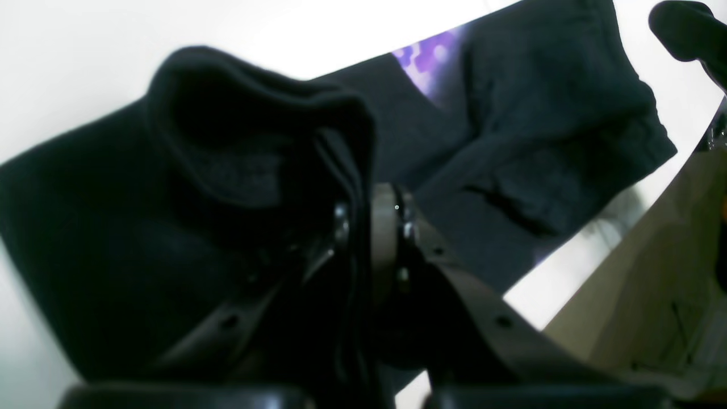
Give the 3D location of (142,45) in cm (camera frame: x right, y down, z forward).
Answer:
(-11.9, -8.5, 16.0)

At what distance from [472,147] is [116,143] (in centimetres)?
20.6

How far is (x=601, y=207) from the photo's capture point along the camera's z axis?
269mm

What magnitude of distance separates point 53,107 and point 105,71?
0.029 meters

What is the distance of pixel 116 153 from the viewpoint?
0.493ft

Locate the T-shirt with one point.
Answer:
[255,142]

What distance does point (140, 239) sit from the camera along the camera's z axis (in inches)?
5.90

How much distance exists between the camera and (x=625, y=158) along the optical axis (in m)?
0.283

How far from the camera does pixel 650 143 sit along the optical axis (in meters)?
0.297

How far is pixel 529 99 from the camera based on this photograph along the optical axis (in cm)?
24.2

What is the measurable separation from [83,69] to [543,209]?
0.960ft

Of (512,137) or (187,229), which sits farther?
(512,137)

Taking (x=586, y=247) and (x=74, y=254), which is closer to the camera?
(x=74, y=254)

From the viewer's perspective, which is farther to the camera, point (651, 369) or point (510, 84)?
point (651, 369)

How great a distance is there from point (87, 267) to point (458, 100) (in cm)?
23.5

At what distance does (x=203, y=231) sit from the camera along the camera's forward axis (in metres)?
0.152

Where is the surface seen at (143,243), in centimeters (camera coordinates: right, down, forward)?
(-11.0, 1.7, 14.9)

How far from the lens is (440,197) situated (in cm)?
20.9
